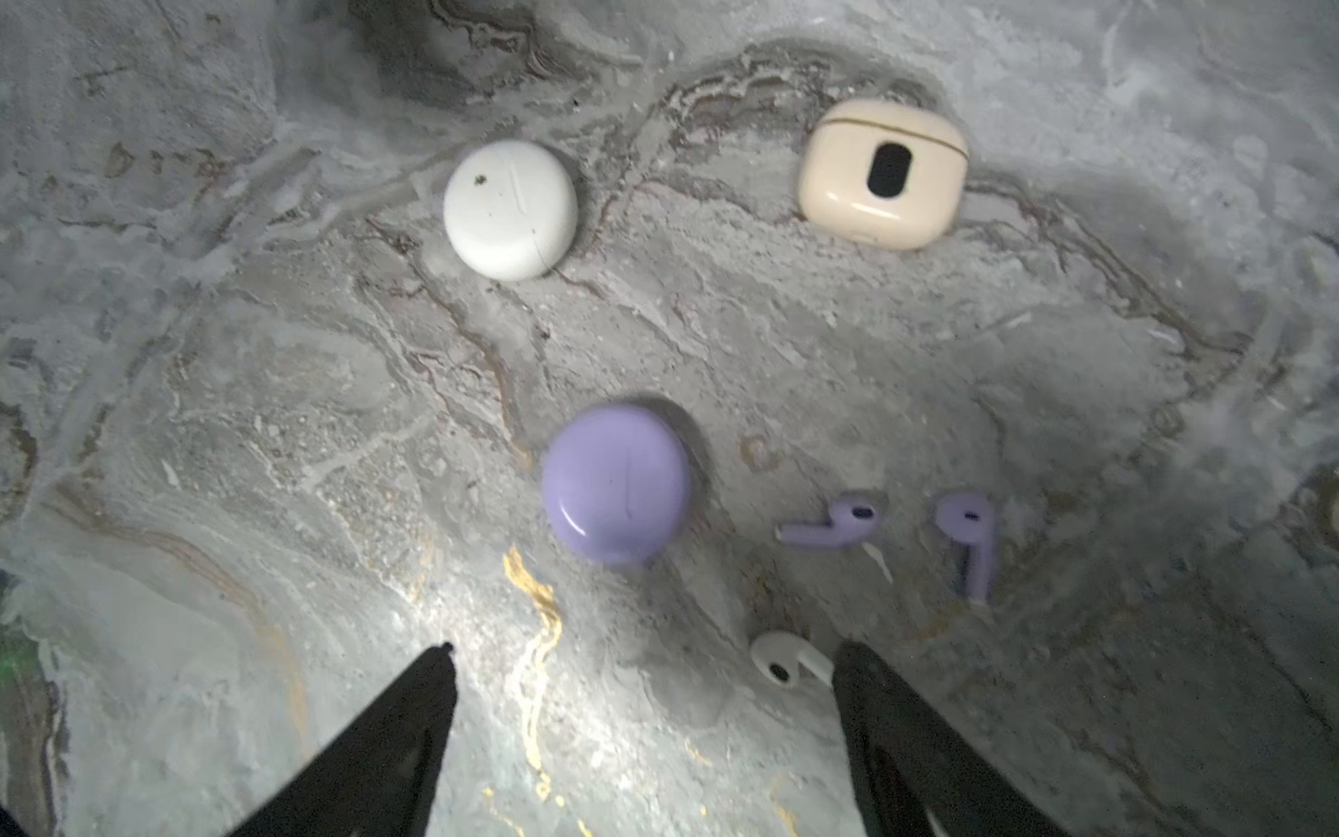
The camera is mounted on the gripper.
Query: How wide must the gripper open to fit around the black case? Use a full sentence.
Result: I'd need a view that shows the black case, and this one doesn't.
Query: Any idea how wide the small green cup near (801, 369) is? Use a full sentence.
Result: I can't tell, because I don't see any small green cup.
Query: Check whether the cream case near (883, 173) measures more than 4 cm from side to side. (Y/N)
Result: Y
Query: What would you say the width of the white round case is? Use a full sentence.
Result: Edge to edge, the white round case spans 5 cm.
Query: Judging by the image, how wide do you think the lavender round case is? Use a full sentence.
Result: The lavender round case measures 5 cm across.
